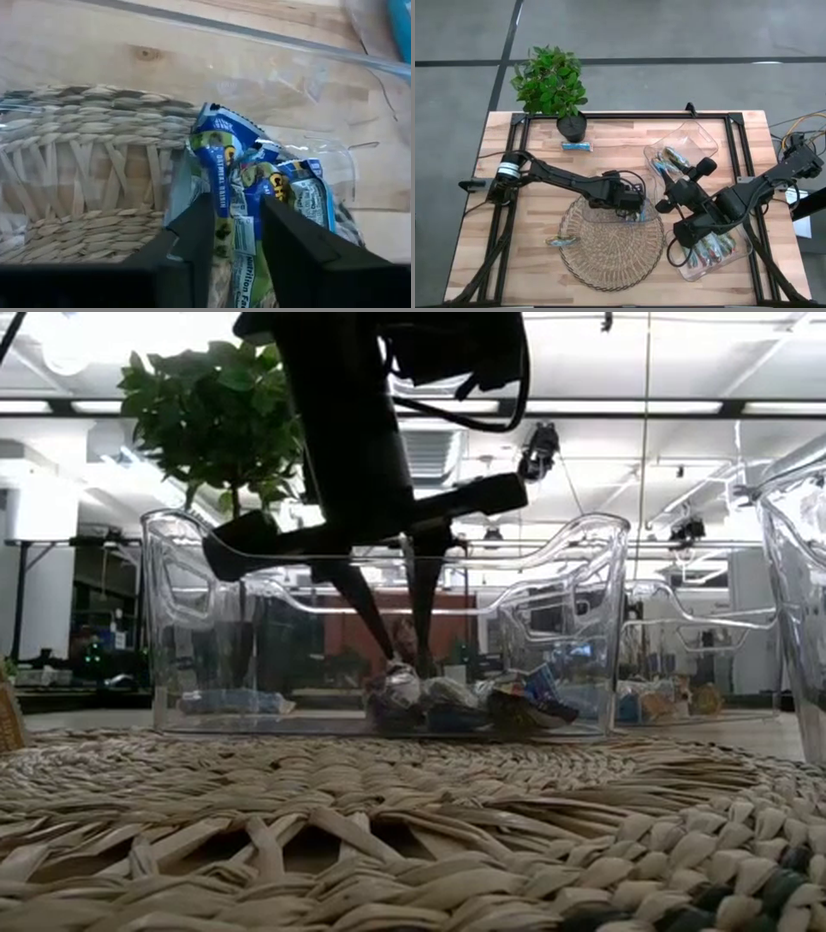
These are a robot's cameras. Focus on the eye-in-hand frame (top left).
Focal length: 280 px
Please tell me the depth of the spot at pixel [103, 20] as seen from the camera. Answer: About 15.1 cm.
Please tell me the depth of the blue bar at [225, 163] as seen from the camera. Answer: About 11.9 cm.
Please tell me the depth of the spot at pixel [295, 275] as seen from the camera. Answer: About 7.0 cm.
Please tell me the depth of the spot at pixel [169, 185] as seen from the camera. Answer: About 15.2 cm.
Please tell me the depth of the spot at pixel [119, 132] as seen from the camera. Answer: About 14.7 cm.
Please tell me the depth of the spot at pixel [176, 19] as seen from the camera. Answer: About 16.2 cm.
